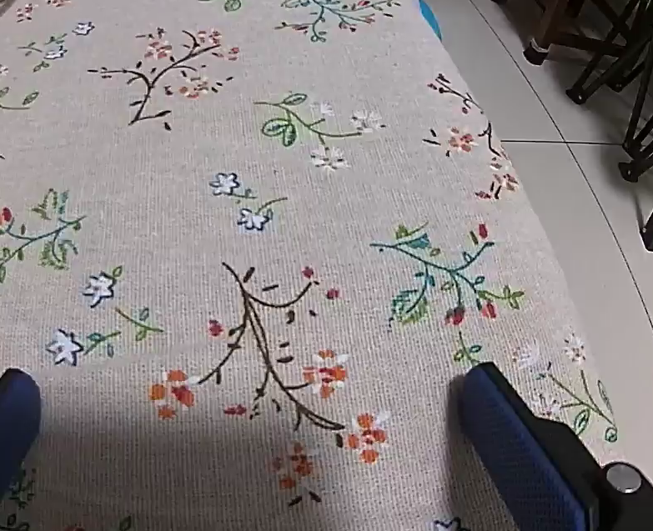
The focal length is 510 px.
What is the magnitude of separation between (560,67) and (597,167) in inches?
11.10

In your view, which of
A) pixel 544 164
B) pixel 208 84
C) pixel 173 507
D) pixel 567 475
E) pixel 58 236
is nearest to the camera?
pixel 567 475

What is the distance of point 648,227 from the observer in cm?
72.0

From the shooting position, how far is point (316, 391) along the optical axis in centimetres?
11.0

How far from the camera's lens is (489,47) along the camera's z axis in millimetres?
939

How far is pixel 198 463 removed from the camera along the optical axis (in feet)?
0.322

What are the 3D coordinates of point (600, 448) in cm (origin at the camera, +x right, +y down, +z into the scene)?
(6.9, 4.5, 10.8)

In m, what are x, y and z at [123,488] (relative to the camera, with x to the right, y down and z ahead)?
(-0.040, 0.047, 0.093)

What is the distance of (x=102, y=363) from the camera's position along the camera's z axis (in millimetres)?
106

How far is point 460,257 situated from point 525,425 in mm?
55

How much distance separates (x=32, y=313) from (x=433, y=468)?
3.92 inches

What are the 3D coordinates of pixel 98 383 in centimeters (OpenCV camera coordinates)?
(-5.0, 2.7, 10.4)

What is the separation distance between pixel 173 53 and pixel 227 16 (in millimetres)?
31

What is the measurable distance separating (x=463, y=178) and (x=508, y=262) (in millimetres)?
29

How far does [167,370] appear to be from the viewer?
10.8 cm

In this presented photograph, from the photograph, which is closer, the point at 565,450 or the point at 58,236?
the point at 565,450

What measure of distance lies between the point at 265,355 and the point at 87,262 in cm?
5.1

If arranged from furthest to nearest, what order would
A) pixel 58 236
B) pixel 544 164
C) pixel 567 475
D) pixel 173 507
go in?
1. pixel 544 164
2. pixel 58 236
3. pixel 173 507
4. pixel 567 475

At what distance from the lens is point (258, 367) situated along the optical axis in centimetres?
11.1

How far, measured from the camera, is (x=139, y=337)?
0.111 m

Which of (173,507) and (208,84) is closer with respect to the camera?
(173,507)

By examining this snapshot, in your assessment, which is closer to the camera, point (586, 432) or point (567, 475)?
point (567, 475)

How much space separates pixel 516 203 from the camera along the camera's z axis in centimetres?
14.4
